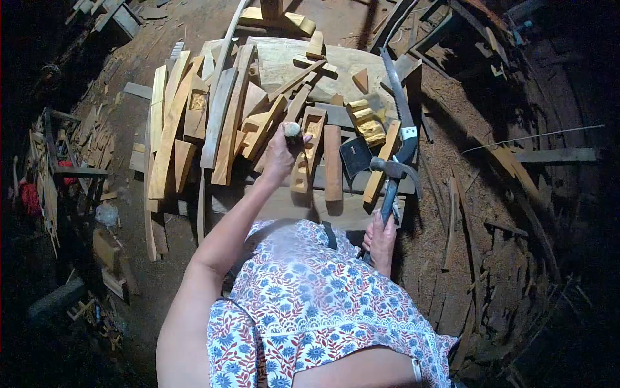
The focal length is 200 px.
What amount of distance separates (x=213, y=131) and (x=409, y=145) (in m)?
0.614

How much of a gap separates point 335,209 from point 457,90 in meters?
1.934

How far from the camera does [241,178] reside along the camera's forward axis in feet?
1.825

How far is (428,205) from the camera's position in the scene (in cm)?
138.5

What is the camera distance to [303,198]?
575 millimetres

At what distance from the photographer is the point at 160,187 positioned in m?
0.395

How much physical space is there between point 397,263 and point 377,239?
50.51 inches

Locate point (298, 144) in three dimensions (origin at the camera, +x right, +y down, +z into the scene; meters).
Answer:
(-0.023, -0.094, 0.367)

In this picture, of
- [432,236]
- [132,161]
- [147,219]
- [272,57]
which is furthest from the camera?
[432,236]

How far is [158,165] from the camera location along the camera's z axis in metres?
0.413

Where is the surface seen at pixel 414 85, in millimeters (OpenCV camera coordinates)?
(905, -955, 1368)

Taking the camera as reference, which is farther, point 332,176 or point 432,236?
point 432,236

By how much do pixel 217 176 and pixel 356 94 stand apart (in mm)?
544

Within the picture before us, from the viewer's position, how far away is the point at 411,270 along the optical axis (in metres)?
1.347

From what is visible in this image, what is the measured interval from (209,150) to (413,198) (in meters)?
1.399

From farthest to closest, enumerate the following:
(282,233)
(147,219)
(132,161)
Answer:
(132,161)
(147,219)
(282,233)

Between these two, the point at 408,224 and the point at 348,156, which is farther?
the point at 408,224

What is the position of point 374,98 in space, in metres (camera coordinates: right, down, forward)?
(0.215, -0.321, 0.585)

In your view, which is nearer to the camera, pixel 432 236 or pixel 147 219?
pixel 147 219

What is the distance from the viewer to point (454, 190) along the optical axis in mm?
1331

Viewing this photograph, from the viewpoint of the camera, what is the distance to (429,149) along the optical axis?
134.2 centimetres

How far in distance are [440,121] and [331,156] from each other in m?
1.433

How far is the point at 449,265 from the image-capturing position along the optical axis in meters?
1.279
